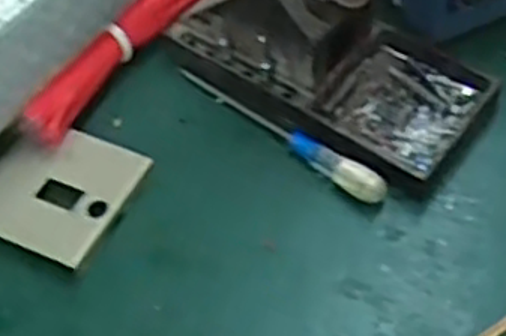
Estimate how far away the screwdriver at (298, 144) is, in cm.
44.0
